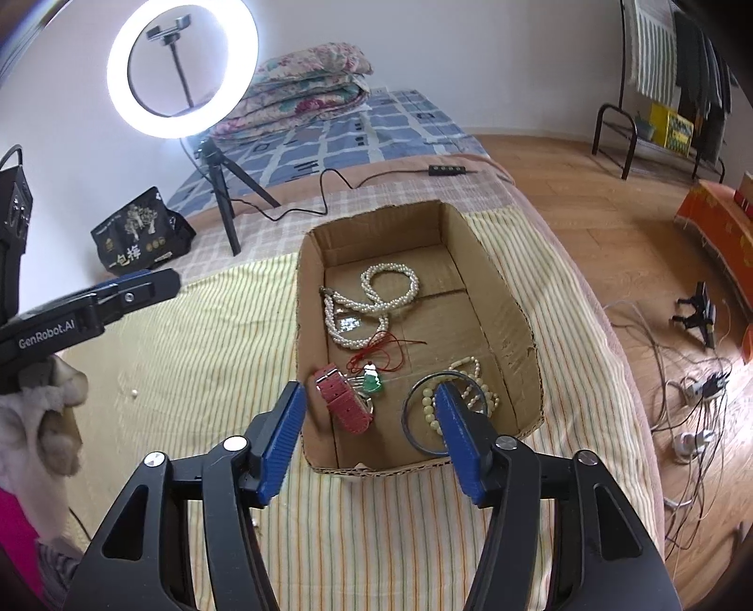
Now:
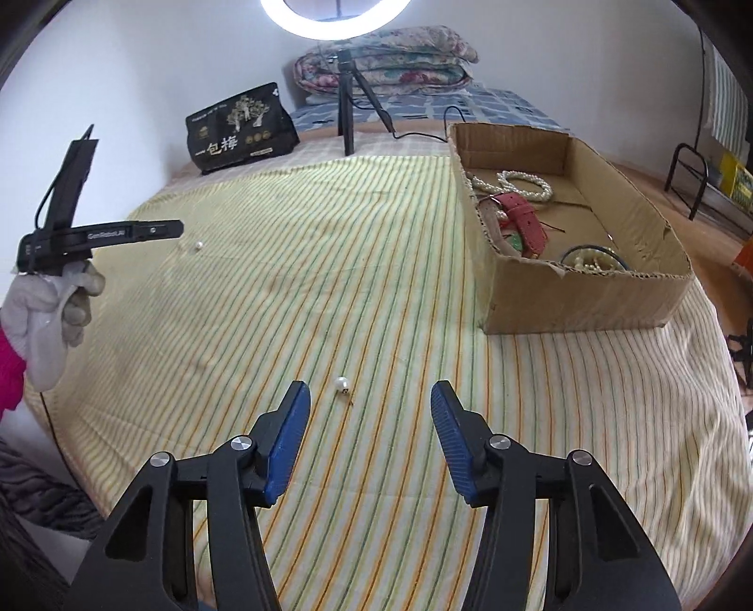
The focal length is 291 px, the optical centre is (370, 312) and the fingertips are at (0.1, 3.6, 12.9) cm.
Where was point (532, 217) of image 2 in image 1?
[352, 404]
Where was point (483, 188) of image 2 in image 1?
[344, 304]
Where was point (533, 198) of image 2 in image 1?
[396, 305]
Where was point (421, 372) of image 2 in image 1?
[296, 514]
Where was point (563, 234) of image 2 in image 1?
[424, 346]
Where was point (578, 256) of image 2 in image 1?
[427, 388]
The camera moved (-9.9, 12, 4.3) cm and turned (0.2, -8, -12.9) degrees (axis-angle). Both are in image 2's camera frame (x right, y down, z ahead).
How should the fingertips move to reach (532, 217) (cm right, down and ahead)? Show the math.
Same point in image 1: (352, 404)
Lens distortion: too large to triangulate
Estimated depth ≈ 15.0 cm
Right of the camera ≈ 9.9 cm
Down from the camera ≈ -5.8 cm
Offset = (right, down, depth) - fingertips = (9.9, -5.8, 15.0) - (0.1, 3.6, 12.9) = (9.8, -9.4, 2.1) cm
Between the fingers? no
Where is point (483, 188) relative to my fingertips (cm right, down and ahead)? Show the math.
Same point in image 1: (344, 304)
Lens distortion: too large to triangulate
Estimated depth ≈ 26.4 cm
Right of the camera ≈ 11.6 cm
Down from the camera ≈ -12.9 cm
Offset = (right, down, depth) - fingertips = (11.6, -12.9, 26.4) - (0.1, 3.6, 12.9) = (11.5, -16.5, 13.5) cm
Between the fingers? no
